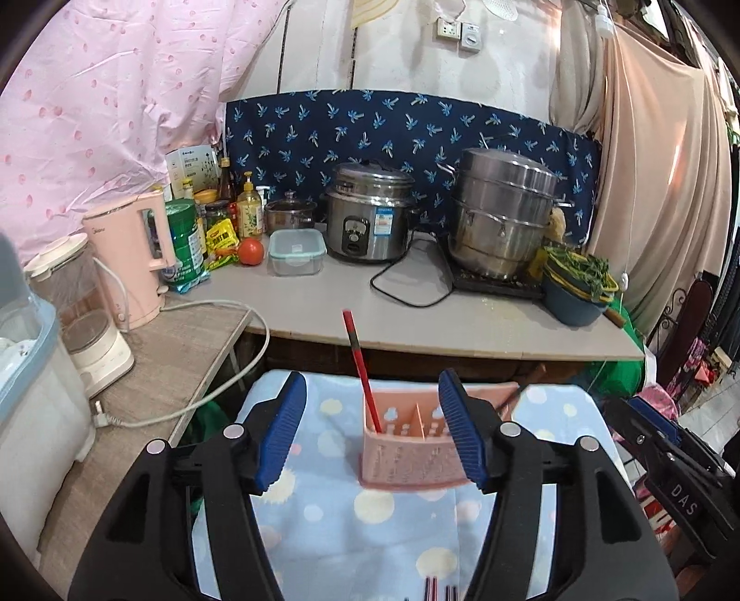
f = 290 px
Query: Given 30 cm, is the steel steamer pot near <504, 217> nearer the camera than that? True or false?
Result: false
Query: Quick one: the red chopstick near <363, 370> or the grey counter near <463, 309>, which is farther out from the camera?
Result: the grey counter
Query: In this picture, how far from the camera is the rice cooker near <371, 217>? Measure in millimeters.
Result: 713 mm
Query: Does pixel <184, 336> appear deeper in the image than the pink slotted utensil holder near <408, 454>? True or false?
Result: true
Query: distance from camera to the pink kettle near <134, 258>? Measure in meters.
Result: 0.394 m
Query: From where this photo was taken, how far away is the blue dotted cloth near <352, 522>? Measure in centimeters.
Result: 27.5 cm
